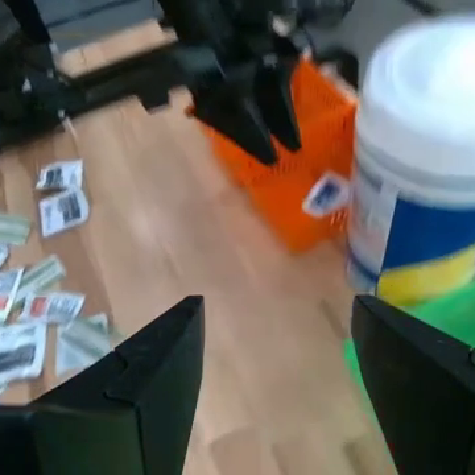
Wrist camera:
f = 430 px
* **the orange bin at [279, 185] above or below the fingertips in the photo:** Above.
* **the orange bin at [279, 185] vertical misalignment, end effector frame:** Down 5.6 centimetres.
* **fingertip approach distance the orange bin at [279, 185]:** 36.6 centimetres.
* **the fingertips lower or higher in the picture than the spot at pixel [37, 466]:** Higher.
